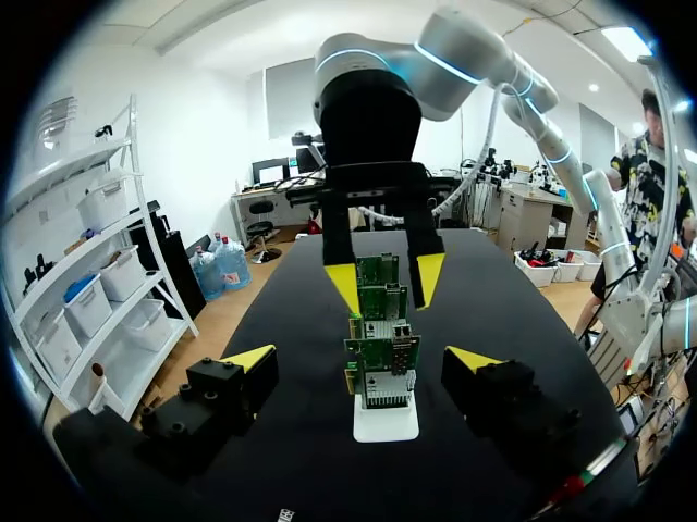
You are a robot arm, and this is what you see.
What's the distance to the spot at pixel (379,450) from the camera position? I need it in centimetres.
21cm
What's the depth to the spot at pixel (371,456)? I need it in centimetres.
20cm
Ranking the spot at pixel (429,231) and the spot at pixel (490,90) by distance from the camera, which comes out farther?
The spot at pixel (490,90)
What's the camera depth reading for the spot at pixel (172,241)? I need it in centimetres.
132cm
